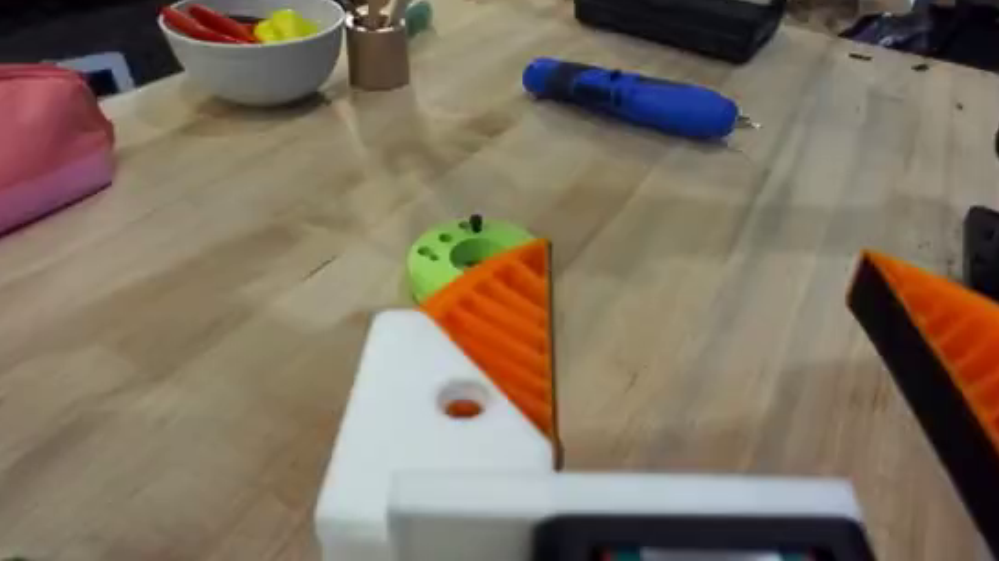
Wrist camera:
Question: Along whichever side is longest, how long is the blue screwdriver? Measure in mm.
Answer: 205 millimeters

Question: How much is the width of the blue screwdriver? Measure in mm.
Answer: 47 millimeters

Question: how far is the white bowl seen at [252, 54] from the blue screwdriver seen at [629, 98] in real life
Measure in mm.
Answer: 322 millimeters

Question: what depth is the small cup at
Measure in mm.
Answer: 628 millimeters

